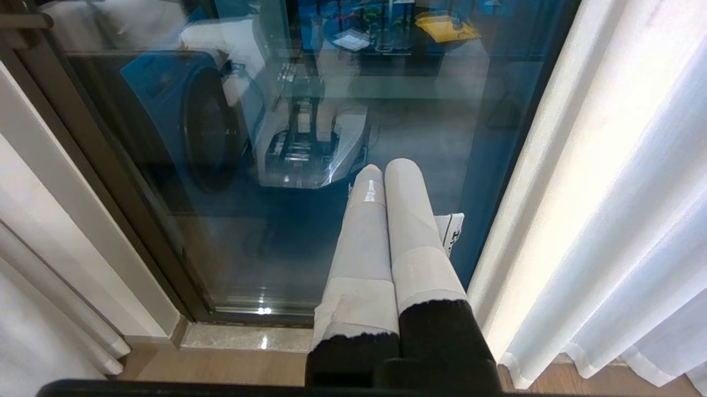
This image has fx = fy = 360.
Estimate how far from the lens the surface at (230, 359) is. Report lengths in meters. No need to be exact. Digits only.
1.2

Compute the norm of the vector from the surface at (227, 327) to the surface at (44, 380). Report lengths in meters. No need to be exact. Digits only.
0.5

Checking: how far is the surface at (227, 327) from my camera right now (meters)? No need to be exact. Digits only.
1.3

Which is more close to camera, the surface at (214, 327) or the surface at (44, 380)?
surface at (44, 380)

